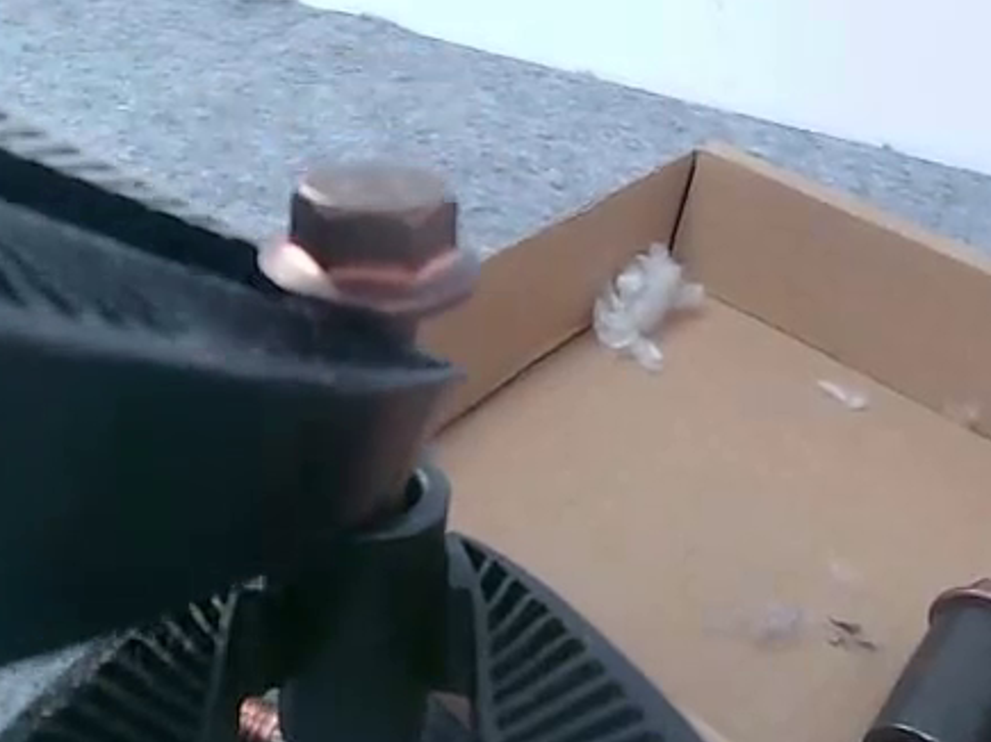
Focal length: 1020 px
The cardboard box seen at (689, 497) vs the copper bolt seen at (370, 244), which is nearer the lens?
The copper bolt is nearer the lens.
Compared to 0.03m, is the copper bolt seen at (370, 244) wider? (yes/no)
no
